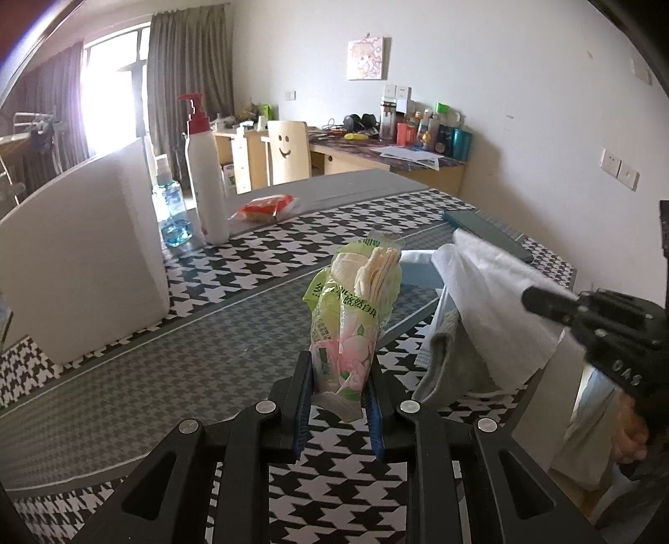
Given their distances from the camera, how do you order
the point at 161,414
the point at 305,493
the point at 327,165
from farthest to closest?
the point at 327,165
the point at 161,414
the point at 305,493

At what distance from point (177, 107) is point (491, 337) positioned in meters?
3.819

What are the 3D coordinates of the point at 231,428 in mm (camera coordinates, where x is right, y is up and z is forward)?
(-31, -41, 64)

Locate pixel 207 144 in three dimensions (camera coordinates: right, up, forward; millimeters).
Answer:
(-148, 168, 233)

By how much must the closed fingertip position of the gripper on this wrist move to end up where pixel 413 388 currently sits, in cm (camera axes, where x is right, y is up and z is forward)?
(5.5, -3.5, 4.0)

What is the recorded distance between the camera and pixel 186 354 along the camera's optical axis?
18.1cm

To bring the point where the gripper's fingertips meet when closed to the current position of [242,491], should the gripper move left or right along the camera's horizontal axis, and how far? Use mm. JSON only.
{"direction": "left", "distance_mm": 21}

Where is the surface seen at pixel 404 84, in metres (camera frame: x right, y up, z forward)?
(0.358, 1.099, 1.003)

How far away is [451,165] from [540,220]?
0.465m

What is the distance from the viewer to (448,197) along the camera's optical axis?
0.496 metres

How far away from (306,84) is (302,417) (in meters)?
2.221

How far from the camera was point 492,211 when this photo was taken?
0.991 m

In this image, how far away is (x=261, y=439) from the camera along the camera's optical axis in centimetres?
6.4

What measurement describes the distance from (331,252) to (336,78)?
1.715 meters

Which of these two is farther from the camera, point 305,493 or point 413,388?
point 413,388

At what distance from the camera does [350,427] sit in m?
0.149

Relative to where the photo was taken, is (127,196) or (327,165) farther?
(327,165)

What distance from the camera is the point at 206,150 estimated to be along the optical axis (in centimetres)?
23.5

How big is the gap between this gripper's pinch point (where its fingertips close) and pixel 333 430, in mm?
56

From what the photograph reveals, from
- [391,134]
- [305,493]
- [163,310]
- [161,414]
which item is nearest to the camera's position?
[305,493]

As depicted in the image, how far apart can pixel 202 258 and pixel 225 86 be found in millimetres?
3710

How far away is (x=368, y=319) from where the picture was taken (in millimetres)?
102

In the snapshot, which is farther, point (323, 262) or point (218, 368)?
point (323, 262)

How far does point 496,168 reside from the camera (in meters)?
0.882

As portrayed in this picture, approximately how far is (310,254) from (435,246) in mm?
166

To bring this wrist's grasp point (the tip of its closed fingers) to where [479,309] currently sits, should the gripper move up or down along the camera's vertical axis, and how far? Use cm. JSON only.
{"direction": "up", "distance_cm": 2.3}

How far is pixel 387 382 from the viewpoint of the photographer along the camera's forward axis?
0.092 meters
